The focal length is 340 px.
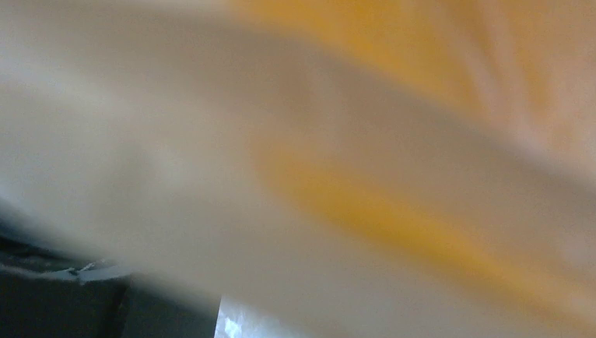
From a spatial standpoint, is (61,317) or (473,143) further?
(473,143)

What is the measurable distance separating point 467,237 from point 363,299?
0.220 feet

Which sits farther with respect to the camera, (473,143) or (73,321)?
(473,143)

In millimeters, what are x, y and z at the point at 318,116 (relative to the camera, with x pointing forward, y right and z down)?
(192, 12, -30)

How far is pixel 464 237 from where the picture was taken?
0.185m

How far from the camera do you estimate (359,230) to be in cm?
17.8

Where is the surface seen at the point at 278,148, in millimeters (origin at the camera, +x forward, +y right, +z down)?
(185, -11, -11)

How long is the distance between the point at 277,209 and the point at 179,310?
0.093m

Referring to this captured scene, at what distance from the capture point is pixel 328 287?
17.3 centimetres

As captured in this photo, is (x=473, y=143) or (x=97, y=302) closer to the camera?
(x=97, y=302)

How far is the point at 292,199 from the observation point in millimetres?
178

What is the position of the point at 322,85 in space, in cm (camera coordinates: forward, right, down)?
(19.5, 1.4, -4.9)

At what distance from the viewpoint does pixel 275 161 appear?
0.183m

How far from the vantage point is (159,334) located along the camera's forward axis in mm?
74

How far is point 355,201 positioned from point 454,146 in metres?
0.066

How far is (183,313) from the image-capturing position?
89mm

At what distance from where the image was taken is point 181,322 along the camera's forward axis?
8.8 cm

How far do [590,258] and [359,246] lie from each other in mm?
124

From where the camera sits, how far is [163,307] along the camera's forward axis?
7.6 cm

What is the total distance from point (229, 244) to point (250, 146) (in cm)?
5.3
